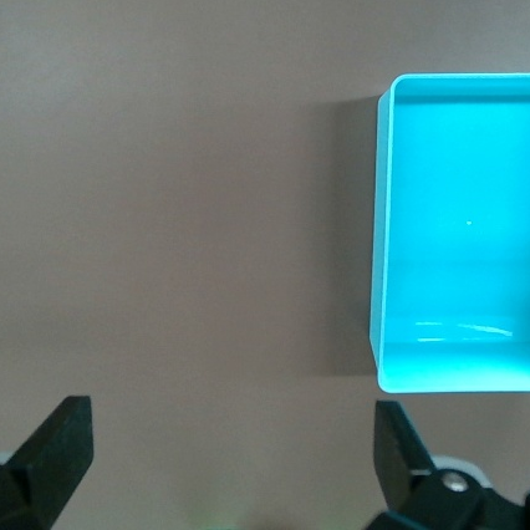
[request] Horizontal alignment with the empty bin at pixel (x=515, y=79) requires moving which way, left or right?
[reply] Right for the empty bin.
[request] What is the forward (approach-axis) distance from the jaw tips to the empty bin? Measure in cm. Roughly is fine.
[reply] About 32 centimetres along the axis.
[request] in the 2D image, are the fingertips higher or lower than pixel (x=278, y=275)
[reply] In the 2D image, the fingertips appear lower than pixel (x=278, y=275).
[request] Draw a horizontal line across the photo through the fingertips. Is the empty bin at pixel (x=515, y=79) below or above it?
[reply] The empty bin at pixel (x=515, y=79) appears above the fingertips in the photo.
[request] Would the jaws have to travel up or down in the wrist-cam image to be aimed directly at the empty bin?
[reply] Up, as the camera sees it.
